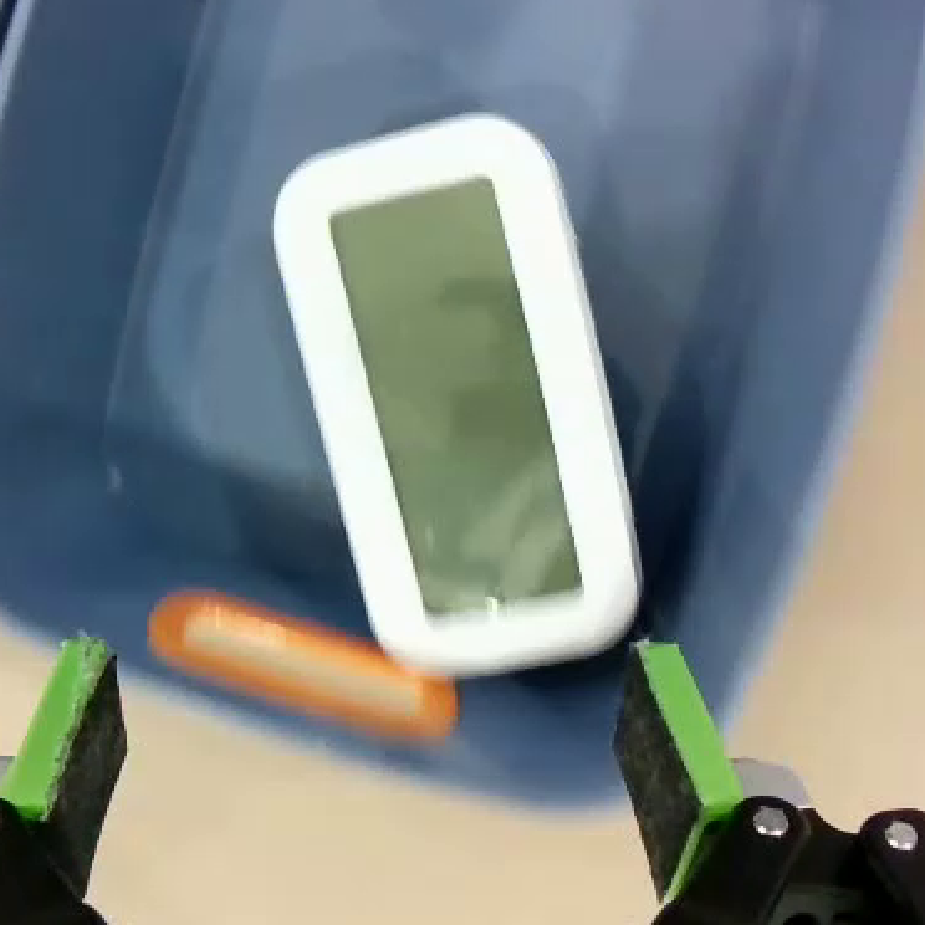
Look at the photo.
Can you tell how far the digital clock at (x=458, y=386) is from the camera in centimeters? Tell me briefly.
Depth: 21.4 cm.

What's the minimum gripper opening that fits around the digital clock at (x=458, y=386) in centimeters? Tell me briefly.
Just about 7.0 cm.

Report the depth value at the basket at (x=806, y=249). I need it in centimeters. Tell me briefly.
Somewhere near 20.6 cm.

